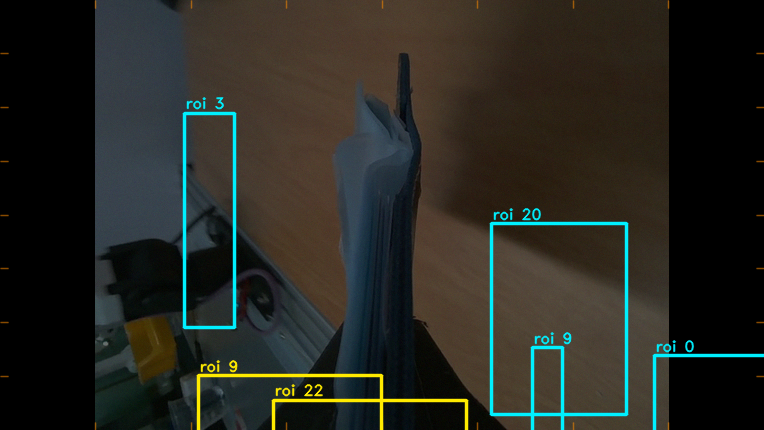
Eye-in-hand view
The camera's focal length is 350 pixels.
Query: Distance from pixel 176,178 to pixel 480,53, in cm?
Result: 68.7
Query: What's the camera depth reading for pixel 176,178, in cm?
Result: 69.1
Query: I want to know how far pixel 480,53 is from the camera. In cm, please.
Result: 17.4
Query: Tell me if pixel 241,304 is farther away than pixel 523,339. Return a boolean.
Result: true
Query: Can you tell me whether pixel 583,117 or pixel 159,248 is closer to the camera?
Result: pixel 583,117
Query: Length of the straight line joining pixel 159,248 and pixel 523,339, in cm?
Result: 40.8
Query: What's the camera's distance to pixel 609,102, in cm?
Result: 13.7
